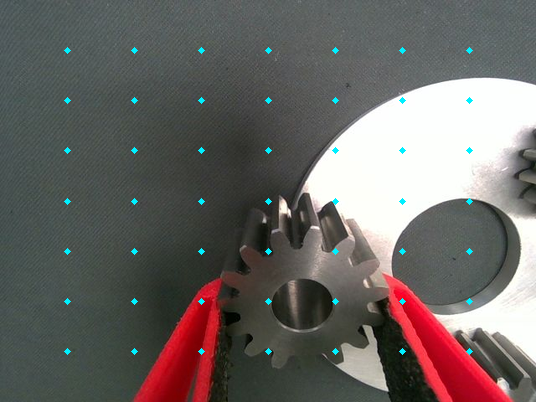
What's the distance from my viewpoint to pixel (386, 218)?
4.9 inches
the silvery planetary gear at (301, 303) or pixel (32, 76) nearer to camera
the silvery planetary gear at (301, 303)
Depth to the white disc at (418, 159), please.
4.7 inches
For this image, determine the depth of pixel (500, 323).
5.3 inches
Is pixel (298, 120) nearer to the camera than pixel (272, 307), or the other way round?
pixel (272, 307)
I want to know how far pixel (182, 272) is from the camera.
5.6 inches
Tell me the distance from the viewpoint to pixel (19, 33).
4.7 inches
